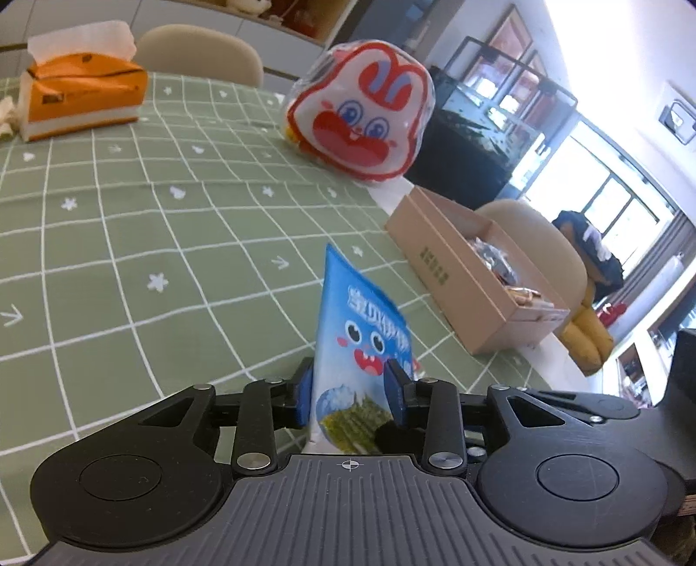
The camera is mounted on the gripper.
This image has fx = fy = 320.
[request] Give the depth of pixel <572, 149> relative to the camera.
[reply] approximately 3484 mm
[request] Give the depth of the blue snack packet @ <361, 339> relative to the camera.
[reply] approximately 161 mm
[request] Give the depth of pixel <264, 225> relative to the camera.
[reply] approximately 278 mm
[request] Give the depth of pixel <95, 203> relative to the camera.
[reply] approximately 188 mm
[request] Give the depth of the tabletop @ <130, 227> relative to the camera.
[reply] approximately 194 mm
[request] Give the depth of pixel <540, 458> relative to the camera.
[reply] approximately 55 mm
